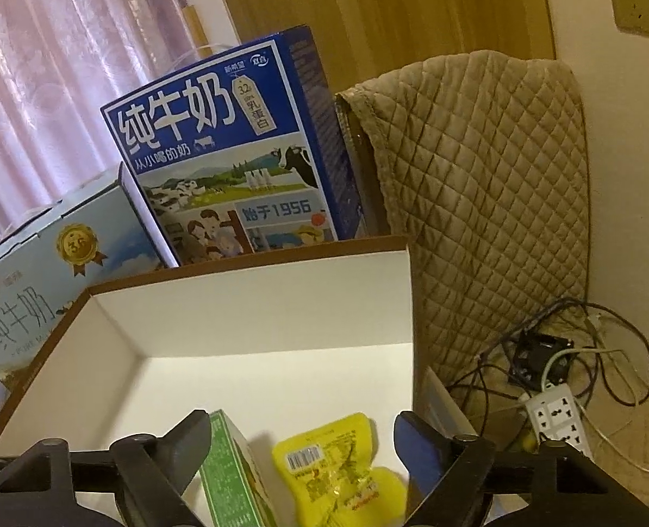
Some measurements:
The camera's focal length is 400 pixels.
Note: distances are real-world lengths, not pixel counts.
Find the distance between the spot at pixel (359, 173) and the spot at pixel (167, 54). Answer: 36.0 inches
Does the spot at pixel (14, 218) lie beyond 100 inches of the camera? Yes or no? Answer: No
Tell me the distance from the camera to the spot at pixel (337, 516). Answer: 8.9 inches
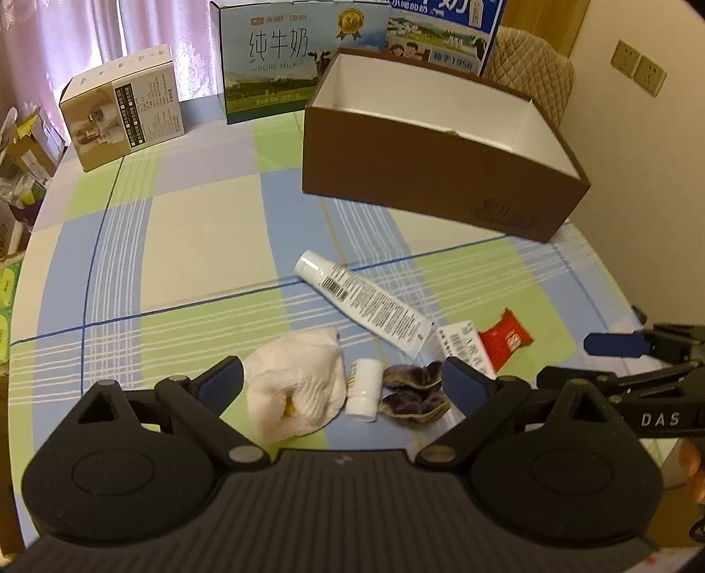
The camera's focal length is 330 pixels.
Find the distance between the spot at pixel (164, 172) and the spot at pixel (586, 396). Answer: 19.2 inches
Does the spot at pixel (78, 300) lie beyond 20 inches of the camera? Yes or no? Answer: No
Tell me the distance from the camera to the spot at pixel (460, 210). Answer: 14.8 inches
